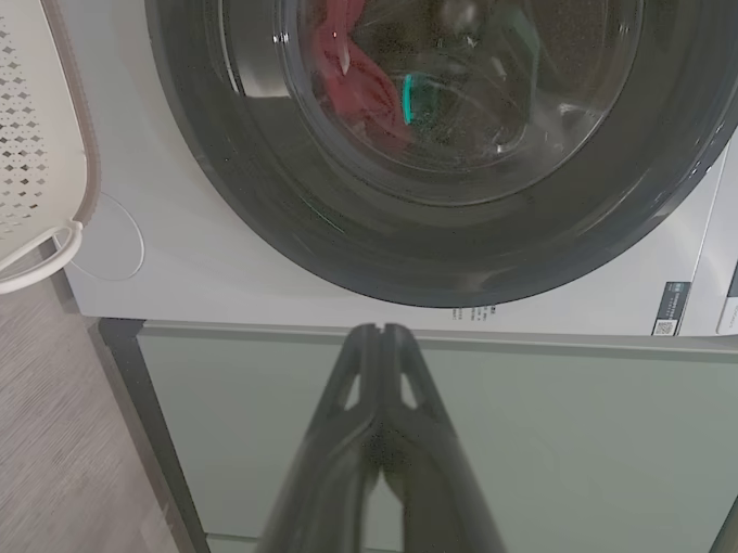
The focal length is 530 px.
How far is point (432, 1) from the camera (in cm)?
54.4
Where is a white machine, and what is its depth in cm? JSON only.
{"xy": [176, 265], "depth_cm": 61.7}
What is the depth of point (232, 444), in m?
0.786
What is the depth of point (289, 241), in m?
0.535
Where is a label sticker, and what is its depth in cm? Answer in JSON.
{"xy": [678, 288], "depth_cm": 56.2}
